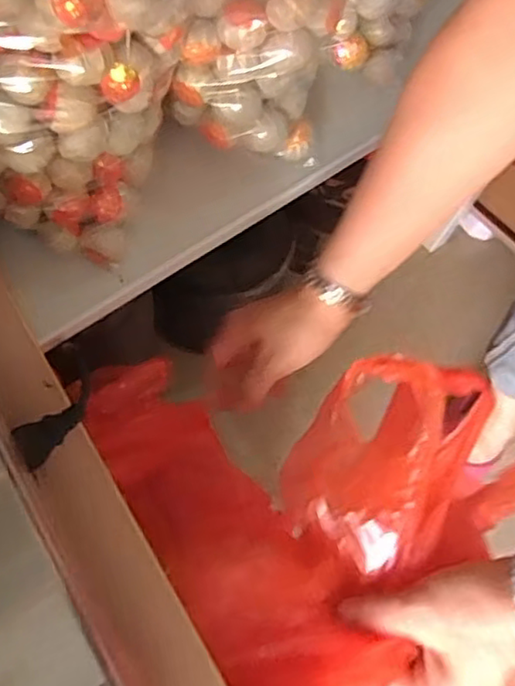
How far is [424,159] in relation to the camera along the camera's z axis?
0.389 meters

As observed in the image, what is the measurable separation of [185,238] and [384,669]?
0.296 meters

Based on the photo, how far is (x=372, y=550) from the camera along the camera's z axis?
0.439 m

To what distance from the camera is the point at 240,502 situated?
0.621m

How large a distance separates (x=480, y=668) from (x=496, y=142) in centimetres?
28.9

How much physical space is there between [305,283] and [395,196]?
3.49 inches

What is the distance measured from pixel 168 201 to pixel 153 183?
0.062 ft

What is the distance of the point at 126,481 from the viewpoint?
55.3 cm

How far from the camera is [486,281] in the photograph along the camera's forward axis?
3.770ft

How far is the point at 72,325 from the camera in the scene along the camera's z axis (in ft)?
1.507

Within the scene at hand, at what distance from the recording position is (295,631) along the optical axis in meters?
0.431

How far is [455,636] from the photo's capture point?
405mm

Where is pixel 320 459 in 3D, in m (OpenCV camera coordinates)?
(0.038, 0.070, 0.475)

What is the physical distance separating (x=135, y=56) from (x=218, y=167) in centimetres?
17.9

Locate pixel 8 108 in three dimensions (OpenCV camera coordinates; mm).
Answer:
(-146, -137, 320)

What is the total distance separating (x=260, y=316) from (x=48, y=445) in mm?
177

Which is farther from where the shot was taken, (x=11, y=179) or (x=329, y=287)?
(x=329, y=287)

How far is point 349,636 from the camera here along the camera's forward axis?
1.424 ft

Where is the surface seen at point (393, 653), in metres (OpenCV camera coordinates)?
(0.071, 0.167, 0.429)
